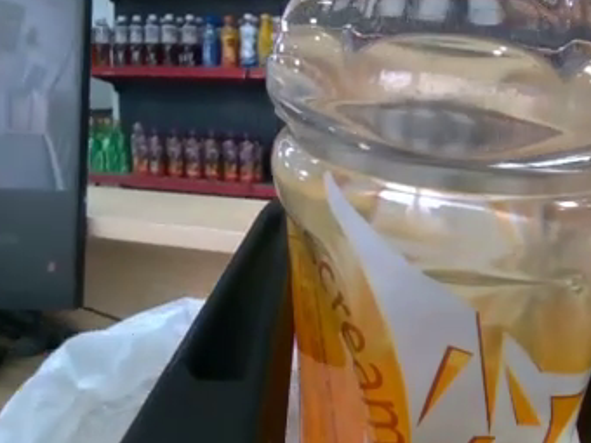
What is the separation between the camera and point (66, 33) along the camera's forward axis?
469 millimetres

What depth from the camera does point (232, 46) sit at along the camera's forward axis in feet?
6.316

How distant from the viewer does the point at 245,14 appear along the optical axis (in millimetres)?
1897

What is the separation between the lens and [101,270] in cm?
57.6

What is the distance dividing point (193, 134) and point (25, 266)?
1.617 metres

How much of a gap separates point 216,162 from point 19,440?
181.8 cm

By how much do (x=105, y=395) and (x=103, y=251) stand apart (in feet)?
1.027

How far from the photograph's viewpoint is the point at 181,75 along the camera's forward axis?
6.378ft

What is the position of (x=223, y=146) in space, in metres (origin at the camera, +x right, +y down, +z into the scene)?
(-0.235, -0.252, 2.024)

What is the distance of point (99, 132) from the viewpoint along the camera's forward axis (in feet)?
6.790

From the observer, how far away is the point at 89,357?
0.274 metres

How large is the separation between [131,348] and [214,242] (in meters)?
0.164

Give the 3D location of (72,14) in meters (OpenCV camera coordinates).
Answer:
(-0.167, -0.157, 0.470)

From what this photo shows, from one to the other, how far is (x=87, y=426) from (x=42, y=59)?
0.305m

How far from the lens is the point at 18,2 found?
0.470 m

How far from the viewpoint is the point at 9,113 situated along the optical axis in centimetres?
47.0

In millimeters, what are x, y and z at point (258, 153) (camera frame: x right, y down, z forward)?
(-118, -229, 2014)

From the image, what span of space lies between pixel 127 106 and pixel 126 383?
210.3cm
